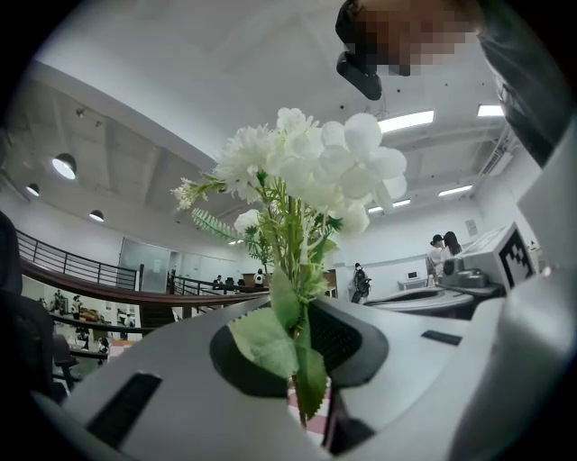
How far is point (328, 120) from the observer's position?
2.062 m

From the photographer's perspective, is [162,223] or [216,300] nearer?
[216,300]

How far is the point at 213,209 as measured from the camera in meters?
4.464

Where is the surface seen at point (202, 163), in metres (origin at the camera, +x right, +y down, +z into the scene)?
(-0.843, -0.635, 1.108)

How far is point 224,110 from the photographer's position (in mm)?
1288

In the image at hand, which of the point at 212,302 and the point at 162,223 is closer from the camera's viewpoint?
the point at 212,302

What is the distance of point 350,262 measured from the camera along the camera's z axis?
4692 mm

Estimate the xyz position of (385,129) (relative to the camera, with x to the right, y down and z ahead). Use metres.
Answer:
(1.241, -1.299, 1.311)

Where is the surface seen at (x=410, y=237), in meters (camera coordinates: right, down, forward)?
(4.195, 0.290, 3.809)

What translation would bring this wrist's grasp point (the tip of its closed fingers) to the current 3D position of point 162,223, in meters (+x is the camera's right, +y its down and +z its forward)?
(-5.138, -0.264, 4.211)

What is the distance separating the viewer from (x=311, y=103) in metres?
1.813

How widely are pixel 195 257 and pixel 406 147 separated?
8.315m

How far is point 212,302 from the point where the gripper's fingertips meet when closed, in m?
1.057

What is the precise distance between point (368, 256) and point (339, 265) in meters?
1.104

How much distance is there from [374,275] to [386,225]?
6.058 feet

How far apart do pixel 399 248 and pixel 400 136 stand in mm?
3574

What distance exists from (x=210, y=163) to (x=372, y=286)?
17.502ft

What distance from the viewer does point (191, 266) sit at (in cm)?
536.3

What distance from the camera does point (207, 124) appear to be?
1074mm

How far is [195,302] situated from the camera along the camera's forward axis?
0.751m

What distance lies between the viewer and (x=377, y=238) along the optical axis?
445.1 centimetres

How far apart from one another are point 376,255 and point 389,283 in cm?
107.1
